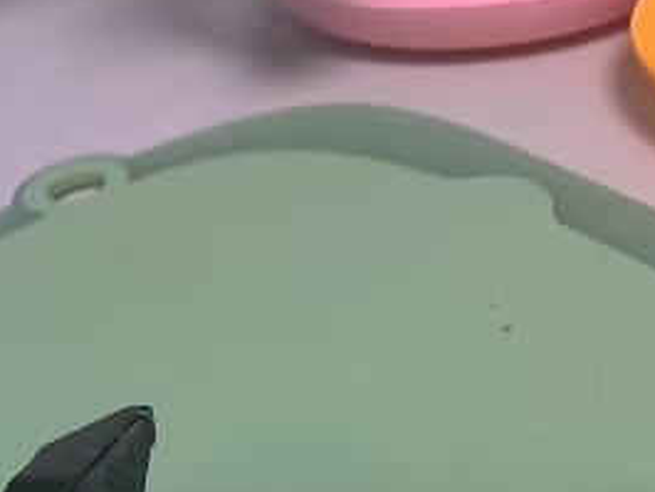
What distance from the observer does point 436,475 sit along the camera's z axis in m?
0.192

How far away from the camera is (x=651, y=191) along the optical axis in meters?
0.272

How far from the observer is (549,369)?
0.215m

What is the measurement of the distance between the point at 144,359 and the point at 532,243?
0.105 meters

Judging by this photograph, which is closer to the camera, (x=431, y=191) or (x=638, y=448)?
(x=638, y=448)

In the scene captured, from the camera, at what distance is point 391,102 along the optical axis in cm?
34.7

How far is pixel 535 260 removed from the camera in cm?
25.1

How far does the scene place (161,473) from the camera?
0.206 m

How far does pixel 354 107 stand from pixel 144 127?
7.6 centimetres

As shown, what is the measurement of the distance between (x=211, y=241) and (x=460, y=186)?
2.92 inches

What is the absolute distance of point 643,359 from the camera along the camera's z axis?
21.3cm

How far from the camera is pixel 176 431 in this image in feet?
0.709

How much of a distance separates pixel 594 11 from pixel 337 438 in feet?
0.737

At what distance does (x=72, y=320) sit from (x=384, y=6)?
0.180 metres

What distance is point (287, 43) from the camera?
41.2cm

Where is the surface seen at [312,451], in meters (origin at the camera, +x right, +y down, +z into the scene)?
(-0.003, 0.044, 0.205)

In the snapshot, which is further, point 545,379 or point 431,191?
point 431,191

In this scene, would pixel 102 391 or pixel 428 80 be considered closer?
pixel 102 391

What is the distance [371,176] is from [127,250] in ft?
0.251

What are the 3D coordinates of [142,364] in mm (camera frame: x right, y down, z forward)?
(-45, 29, 239)

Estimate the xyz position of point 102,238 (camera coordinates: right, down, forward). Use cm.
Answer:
(-6.6, -0.2, 29.3)
